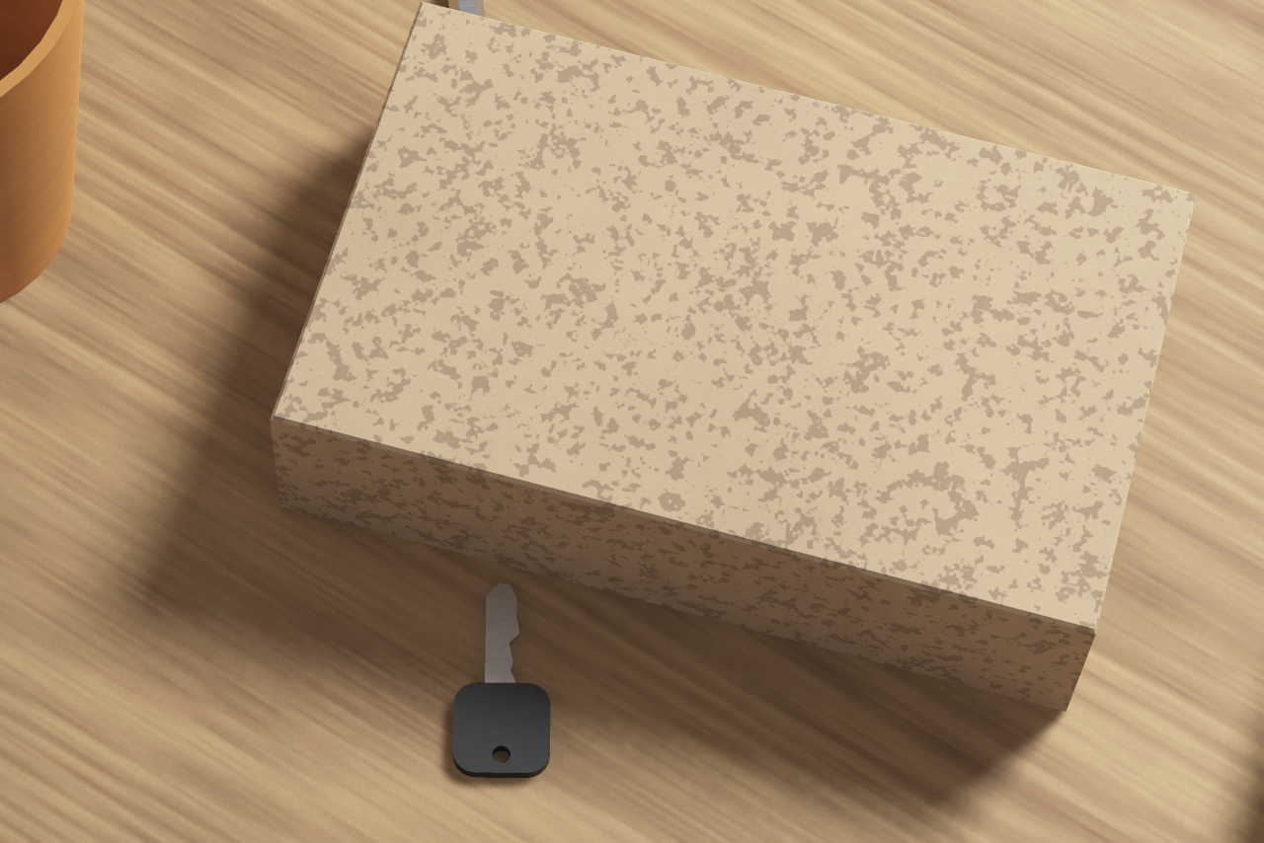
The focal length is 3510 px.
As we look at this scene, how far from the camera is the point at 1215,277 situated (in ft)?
2.69

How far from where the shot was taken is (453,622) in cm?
77.2

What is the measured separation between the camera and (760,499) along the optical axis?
740mm

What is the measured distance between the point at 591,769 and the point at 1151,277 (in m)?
0.16

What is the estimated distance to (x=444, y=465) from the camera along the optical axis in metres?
0.74

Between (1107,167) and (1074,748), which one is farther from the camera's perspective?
(1107,167)

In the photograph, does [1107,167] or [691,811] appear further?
[1107,167]

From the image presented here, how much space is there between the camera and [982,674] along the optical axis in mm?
762

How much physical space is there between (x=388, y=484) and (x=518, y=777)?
69 mm

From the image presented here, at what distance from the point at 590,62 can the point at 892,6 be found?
0.320 feet

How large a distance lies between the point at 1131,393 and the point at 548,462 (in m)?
0.13

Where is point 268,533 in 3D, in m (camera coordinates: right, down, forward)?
(-0.081, 0.025, 0.780)

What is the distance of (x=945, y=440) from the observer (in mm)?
748

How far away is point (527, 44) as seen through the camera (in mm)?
790

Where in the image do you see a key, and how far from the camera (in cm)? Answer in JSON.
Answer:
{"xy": [501, 706], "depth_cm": 76.0}

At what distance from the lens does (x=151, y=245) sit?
81.3 centimetres

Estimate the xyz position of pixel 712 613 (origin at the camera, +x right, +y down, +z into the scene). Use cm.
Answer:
(1.8, 4.2, 77.1)
